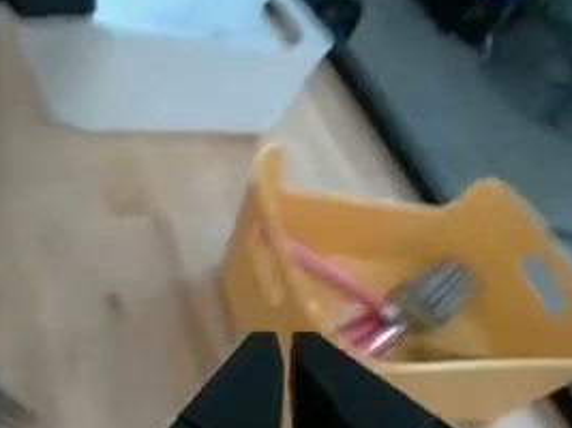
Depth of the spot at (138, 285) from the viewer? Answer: Around 367 mm
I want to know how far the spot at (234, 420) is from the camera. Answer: Around 74 mm
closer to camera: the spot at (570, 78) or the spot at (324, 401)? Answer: The spot at (324, 401)
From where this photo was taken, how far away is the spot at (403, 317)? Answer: Around 416 mm
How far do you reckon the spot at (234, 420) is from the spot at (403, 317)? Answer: Around 352 mm
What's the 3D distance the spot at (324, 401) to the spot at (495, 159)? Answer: Around 2887 mm
